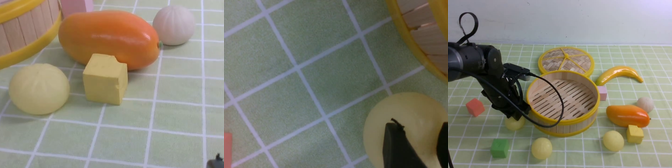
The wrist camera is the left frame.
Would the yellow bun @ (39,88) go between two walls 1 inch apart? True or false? false
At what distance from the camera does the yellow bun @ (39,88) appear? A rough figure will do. The camera is separated from the yellow bun @ (39,88) by 29 centimeters.
